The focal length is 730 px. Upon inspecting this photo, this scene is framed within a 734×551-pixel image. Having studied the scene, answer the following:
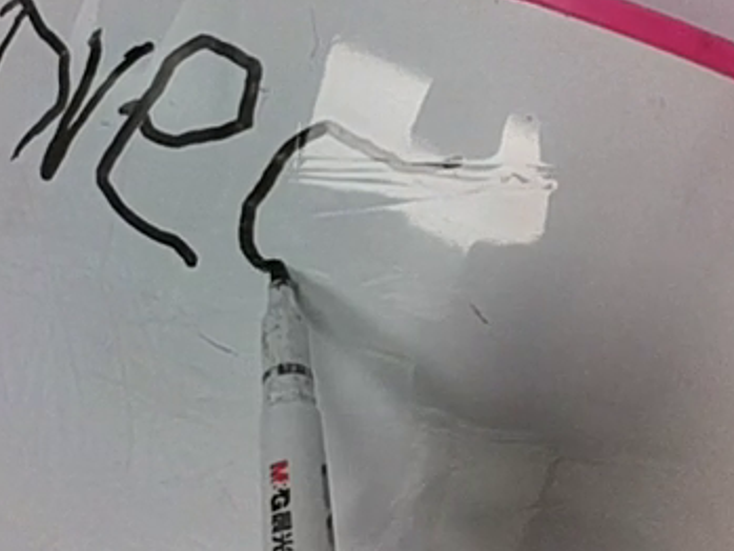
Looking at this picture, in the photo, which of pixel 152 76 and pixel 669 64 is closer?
pixel 669 64

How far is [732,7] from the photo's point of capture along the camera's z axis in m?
0.381

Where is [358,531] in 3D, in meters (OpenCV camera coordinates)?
(-0.001, 0.054, 0.147)

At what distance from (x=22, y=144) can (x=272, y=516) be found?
0.352 ft

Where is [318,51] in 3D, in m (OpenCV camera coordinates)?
(-0.008, -0.040, 0.126)

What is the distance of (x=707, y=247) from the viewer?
0.369 ft

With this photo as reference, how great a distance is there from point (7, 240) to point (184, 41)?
0.069m

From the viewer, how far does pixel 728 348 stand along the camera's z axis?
0.115m

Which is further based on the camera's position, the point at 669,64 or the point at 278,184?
the point at 278,184

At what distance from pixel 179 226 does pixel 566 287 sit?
0.076m

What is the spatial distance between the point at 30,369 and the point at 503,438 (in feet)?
0.378

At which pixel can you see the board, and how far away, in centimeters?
[610, 467], 12.6 centimeters

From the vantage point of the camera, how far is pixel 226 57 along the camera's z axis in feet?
0.431

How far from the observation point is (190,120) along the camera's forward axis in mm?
137

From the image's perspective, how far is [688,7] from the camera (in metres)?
0.403

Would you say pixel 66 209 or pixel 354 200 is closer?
pixel 354 200

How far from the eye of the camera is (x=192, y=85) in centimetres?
13.5

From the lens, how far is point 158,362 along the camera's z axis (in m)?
0.153

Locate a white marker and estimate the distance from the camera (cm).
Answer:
(284,467), 10.2 cm
